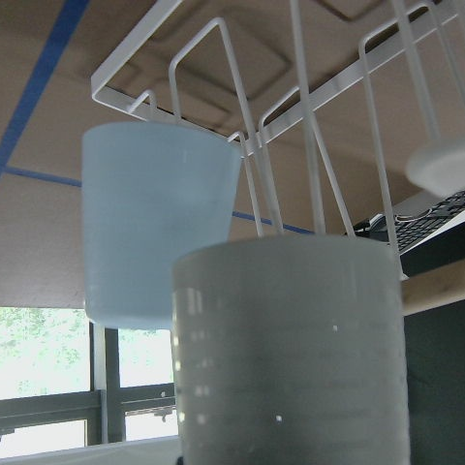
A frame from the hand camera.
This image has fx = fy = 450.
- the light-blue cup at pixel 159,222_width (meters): 0.064
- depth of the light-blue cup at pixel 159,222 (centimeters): 18.1
